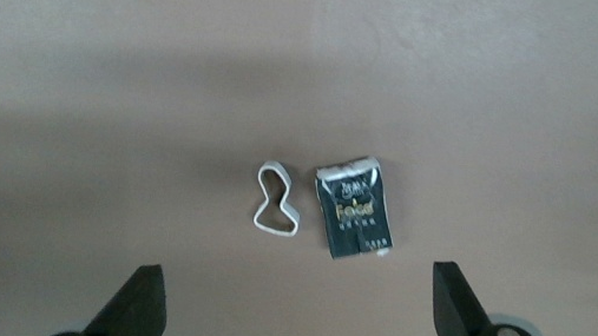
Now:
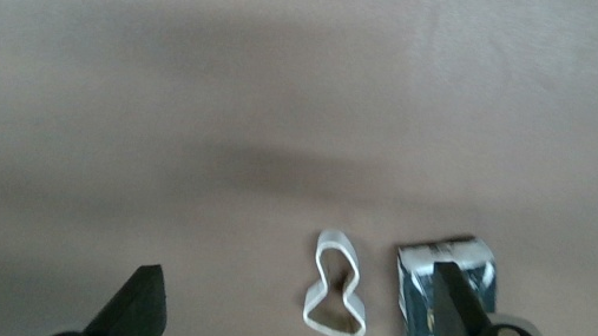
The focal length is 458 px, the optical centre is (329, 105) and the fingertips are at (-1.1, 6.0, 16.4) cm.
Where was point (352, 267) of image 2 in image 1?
[284, 183]
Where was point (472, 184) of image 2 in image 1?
[362, 118]
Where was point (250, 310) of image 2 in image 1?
[217, 222]
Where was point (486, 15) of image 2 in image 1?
[359, 2]
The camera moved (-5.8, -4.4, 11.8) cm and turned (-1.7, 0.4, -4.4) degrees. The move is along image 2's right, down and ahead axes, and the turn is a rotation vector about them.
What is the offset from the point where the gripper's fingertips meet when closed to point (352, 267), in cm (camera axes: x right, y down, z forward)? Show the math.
Same point in image 1: (284, 183)
Lens distortion: small
Without the rotation = (284, 183) rotated by (1.7, -0.4, 4.4) degrees = (276, 165)
Parallax in y = 165 − 267 = -102 px
Pixels from centre = 165 − 105 = 60 px
Depth = (focal length × move down − pixels from centre × move ahead) / parallax = (458 × (-4.4) − 60 × 11.8) / (-102) = (-2015.2 − 708) / (-102) = -2723.2 / (-102) = 26.7 cm
Right of the camera = (x − centre x) × depth / focal length = (352 − 329) × 26.7 / 458 = 1.3 cm
Down from the camera = (y − centre y) × depth / focal length = (267 − 105) × 26.7 / 458 = 9.4 cm
Offset = (right, down, depth) − fingertips = (1.3, 9.4, 26.7) − (-1.1, 6.0, 16.4) = (2.4, 3.4, 10.3) cm
Between the fingers? no
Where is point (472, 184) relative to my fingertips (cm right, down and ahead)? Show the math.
Same point in image 1: (362, 118)
Lens distortion: small
Without the rotation = (362, 118) rotated by (1.7, -0.4, 4.4) degrees = (358, 107)
Parallax in x = 358 − 472 = -114 px
Pixels from centre = 358 − 329 = 29 px
Depth = (focal length × move right − pixels from centre × move ahead) / parallax = (458 × (-5.8) − 29 × 11.8) / (-114) = (-2656.4 − 342.2) / (-114) = -2998.6 / (-114) = 26.3 cm
Right of the camera = (x − centre x) × depth / focal length = (472 − 329) × 26.3 / 458 = 8.2 cm
Down from the camera = (y − centre y) × depth / focal length = (184 − 105) × 26.3 / 458 = 4.5 cm
Offset = (right, down, depth) − fingertips = (8.2, 4.5, 26.3) − (-1.1, 6.0, 16.4) = (9.3, -1.5, 9.9) cm
Between the fingers? no
